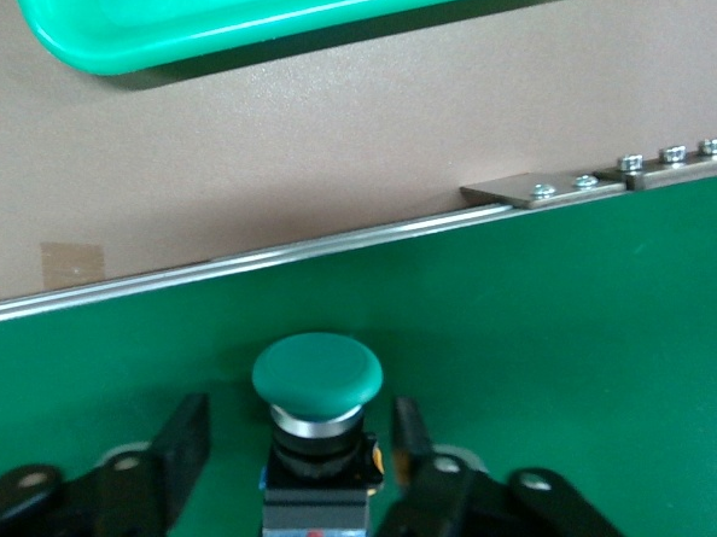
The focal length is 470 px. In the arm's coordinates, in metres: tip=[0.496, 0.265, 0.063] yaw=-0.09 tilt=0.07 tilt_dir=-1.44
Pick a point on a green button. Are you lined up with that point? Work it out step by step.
Green button: at (319, 374)
Spot straight below the gripper: (303, 419)
Gap right in the picture ≈ 0.006 m
Gap up in the picture ≈ 0.029 m
Picture right, in the arm's axes = (cos(yaw), sin(yaw)) = (cos(-0.09), sin(-0.09)) = (0.996, -0.090)
Picture up, in the arm's axes = (-sin(yaw), cos(yaw)) = (0.090, 0.996)
Move = gap right × picture right + gap up × picture up = 0.006 × (0.996, -0.090) + 0.029 × (0.090, 0.996) = (0.009, 0.028) m
Target = tip + move = (0.496, 0.265) + (0.009, 0.028) = (0.505, 0.293) m
Distance to move = √(0.009² + 0.028²) = 0.029 m
Lined up (within 0.02 m)? 0.029 ≥ 0.02, so no
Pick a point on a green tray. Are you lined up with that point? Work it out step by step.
Green tray: at (109, 15)
Spot straight below the gripper: (303, 419)
Gap right in the picture ≈ -0.081 m
Gap up in the picture ≈ 0.150 m
Picture right, in the arm's axes = (cos(yaw), sin(yaw)) = (cos(-0.09), sin(-0.09)) = (0.996, -0.090)
Picture up, in the arm's axes = (-sin(yaw), cos(yaw)) = (0.090, 0.996)
Move = gap right × picture right + gap up × picture up = -0.081 × (0.996, -0.090) + 0.150 × (0.090, 0.996) = (-0.067, 0.157) m
Target = tip + move = (0.496, 0.265) + (-0.067, 0.157) = (0.429, 0.422) m
Distance to move = √((-0.067)² + 0.157²) = 0.171 m
Lined up (within 0.02 m)? 0.171 ≥ 0.02, so no
